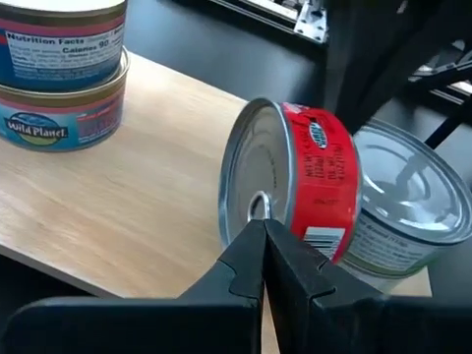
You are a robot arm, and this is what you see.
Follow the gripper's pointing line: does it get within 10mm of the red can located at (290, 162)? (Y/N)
N.
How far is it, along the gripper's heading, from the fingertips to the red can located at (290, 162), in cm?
Roughly 0.8cm.
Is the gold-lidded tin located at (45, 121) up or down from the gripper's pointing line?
Up.
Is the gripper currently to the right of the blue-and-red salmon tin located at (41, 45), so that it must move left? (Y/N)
Y.
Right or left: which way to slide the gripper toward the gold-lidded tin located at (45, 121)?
Left.
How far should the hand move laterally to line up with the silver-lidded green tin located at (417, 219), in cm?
Right by 6.7cm.
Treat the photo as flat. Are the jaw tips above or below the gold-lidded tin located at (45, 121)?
Below.
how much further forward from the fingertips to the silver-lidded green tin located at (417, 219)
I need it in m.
Roughly 0.026m.
